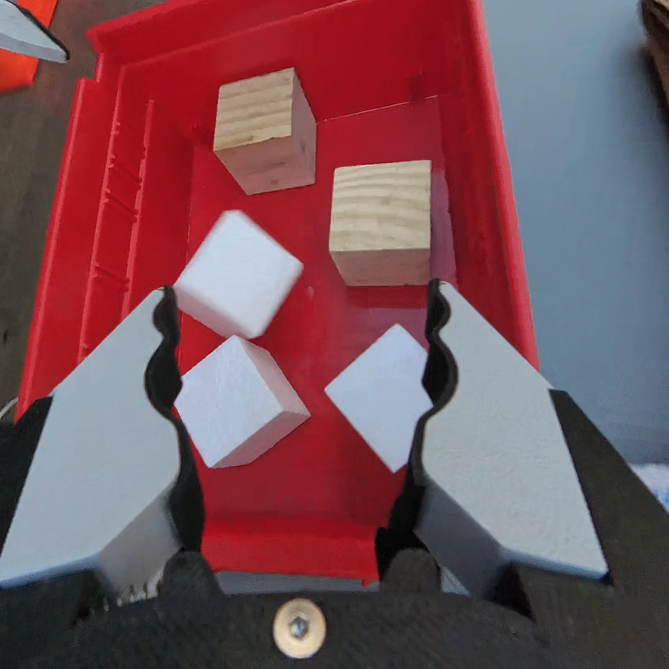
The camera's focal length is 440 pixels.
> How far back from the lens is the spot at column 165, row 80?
Approximately 0.274 meters.
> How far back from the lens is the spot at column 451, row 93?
Approximately 0.252 meters.
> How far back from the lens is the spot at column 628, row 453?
Approximately 0.223 meters.
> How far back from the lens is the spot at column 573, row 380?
Approximately 0.236 meters.
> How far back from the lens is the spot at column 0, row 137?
Approximately 1.800 meters.
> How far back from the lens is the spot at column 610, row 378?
Approximately 0.232 meters.
